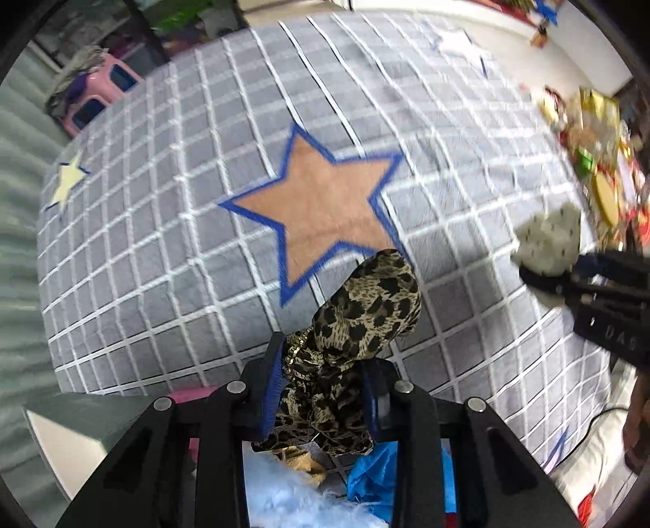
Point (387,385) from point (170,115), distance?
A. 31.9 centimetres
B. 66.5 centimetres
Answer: A
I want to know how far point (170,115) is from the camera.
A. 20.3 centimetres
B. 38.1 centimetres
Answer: A
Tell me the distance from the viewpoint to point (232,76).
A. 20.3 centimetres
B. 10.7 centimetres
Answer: A
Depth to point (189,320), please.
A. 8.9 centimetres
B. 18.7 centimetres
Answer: B
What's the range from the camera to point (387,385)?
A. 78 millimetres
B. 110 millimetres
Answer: A
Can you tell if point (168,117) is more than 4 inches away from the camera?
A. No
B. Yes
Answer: B
